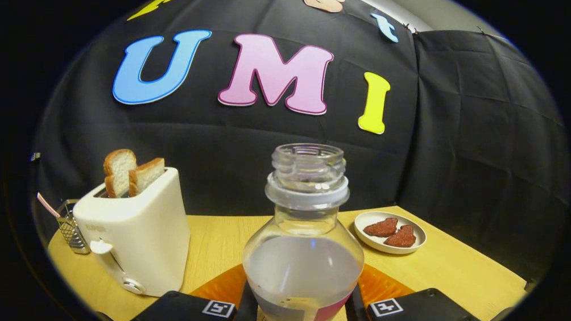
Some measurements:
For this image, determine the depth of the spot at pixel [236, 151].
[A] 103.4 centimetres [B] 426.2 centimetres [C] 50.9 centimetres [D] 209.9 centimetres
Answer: [C]
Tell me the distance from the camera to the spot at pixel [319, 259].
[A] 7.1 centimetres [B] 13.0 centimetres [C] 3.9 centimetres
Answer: [A]
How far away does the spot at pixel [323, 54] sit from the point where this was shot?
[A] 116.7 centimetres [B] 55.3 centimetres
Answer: [B]
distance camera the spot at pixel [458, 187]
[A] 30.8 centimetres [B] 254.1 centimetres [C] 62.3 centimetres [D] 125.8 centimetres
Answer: [C]
